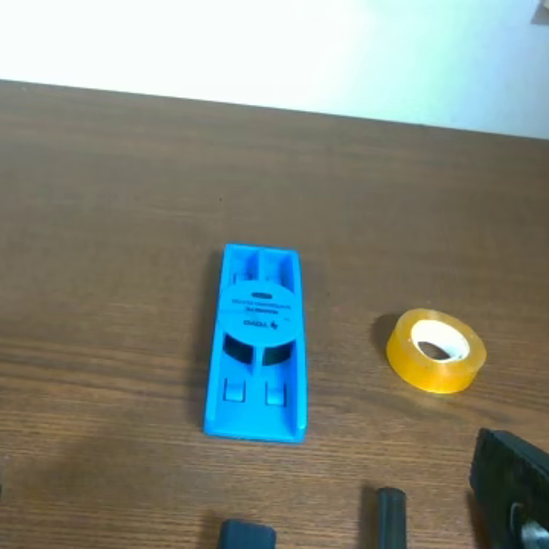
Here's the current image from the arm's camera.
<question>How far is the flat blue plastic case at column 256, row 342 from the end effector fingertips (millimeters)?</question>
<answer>182 millimeters</answer>
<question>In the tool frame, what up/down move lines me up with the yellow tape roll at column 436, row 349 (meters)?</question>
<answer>Down by 0.108 meters</answer>
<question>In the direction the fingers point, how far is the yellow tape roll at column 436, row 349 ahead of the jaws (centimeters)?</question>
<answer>20.1 centimeters</answer>
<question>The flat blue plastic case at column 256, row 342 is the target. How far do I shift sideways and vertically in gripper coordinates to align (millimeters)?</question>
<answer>Right by 9 millimeters and down by 79 millimeters</answer>
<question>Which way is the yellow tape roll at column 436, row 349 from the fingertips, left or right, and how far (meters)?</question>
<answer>Right by 0.127 meters</answer>
